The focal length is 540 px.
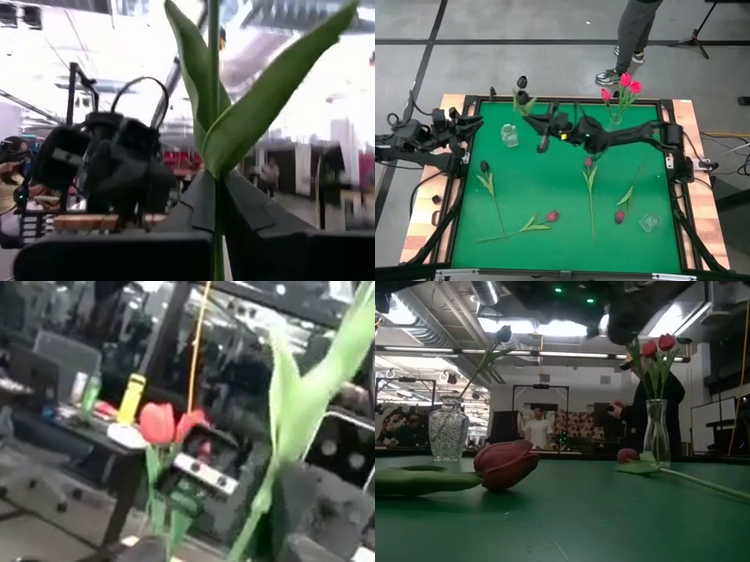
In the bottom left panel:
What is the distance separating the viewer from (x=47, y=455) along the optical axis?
11.461 feet

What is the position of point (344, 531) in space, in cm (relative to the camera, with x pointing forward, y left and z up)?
(27.0, -8.0, -5.6)

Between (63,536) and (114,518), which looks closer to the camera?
(114,518)

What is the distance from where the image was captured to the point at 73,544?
2.868 meters

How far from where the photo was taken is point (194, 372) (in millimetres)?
3726

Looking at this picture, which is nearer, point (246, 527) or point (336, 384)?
point (336, 384)

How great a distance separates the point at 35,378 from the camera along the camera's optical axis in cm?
255.9

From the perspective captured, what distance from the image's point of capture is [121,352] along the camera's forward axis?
378.6cm

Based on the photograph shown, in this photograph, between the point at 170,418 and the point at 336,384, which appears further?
the point at 170,418

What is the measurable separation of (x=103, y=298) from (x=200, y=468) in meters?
3.614

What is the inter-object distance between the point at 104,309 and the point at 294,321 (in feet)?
4.264

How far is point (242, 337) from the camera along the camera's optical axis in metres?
3.685

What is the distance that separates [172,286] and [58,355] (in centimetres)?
88.7

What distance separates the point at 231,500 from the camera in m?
0.298

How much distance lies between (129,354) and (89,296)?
49.1 cm

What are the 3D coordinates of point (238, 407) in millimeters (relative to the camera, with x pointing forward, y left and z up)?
(3741, -352, 92)

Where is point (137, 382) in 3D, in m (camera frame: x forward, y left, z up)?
(2.637, 0.243, 0.186)

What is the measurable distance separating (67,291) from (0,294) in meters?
0.466

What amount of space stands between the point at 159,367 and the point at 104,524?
1135 millimetres

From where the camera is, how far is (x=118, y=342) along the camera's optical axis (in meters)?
3.795

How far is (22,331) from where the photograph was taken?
3785mm

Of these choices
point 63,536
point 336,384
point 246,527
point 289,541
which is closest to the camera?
point 289,541

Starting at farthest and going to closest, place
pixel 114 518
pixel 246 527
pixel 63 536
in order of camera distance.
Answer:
1. pixel 63 536
2. pixel 114 518
3. pixel 246 527
